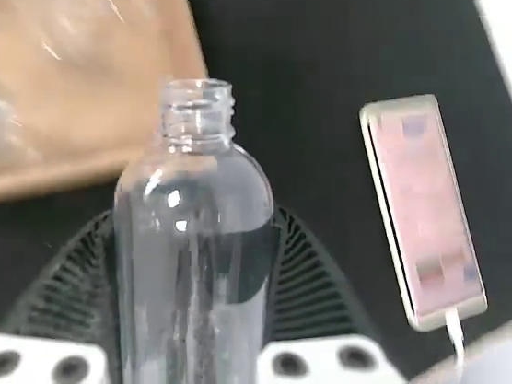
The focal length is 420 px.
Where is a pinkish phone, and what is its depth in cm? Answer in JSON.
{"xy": [419, 209], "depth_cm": 32.9}
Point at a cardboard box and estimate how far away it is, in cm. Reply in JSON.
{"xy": [61, 125], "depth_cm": 26.4}
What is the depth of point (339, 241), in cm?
30.4
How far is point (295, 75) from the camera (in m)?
0.314
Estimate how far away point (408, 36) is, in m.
0.348
